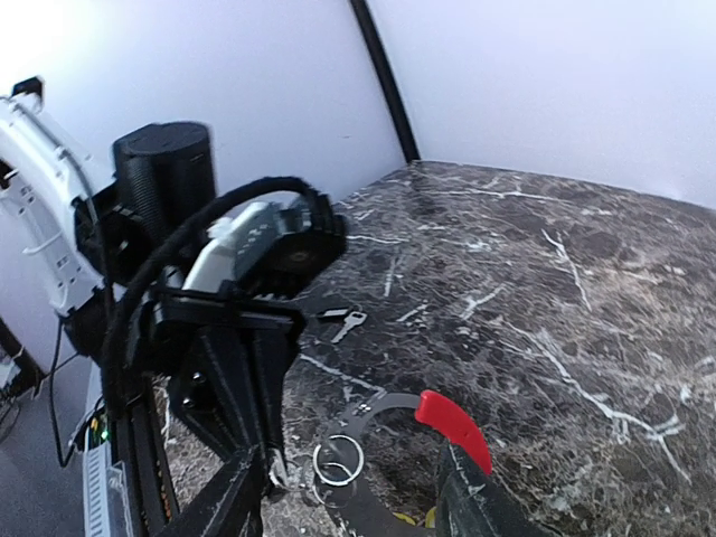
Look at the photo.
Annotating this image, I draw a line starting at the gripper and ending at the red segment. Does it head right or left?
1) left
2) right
2
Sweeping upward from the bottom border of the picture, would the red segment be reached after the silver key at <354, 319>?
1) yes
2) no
2
